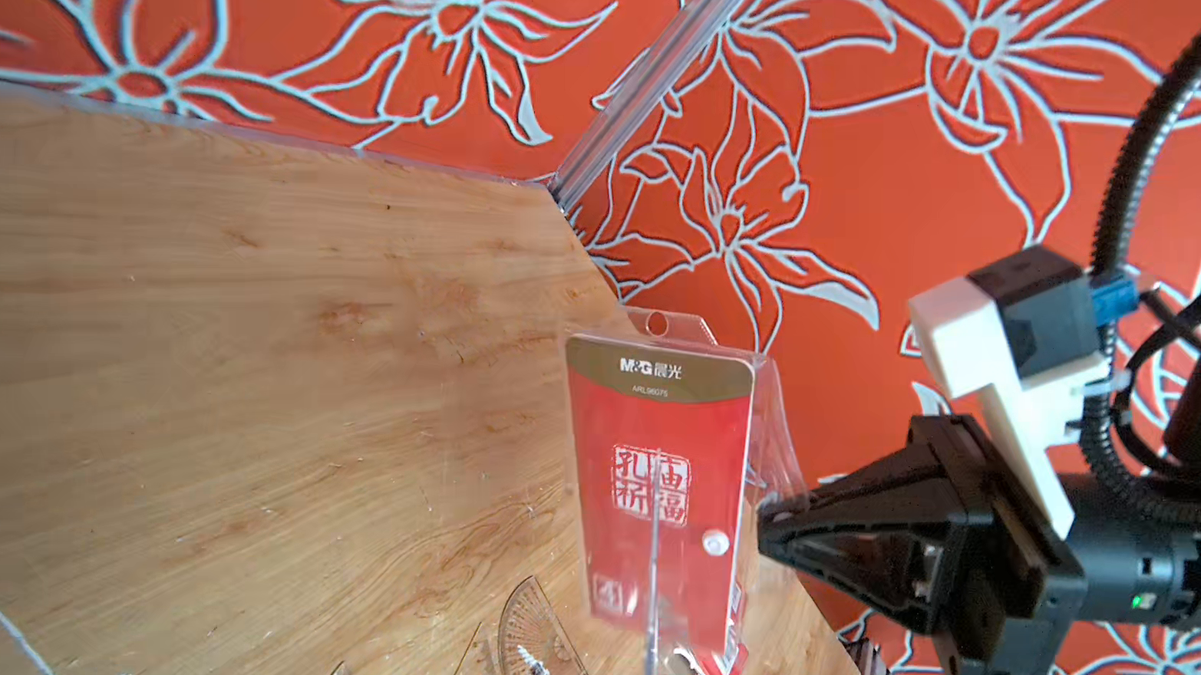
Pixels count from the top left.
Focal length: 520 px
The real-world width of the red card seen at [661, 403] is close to 7.0 cm.
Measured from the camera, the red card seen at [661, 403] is 20.0 cm away.
